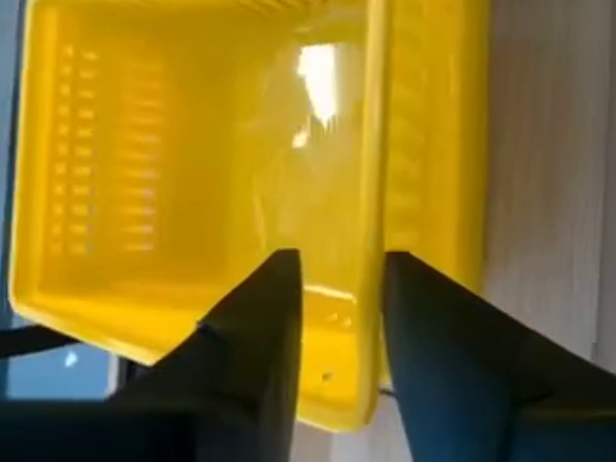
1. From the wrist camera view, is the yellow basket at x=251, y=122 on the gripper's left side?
yes
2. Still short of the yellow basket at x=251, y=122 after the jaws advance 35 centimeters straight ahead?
no
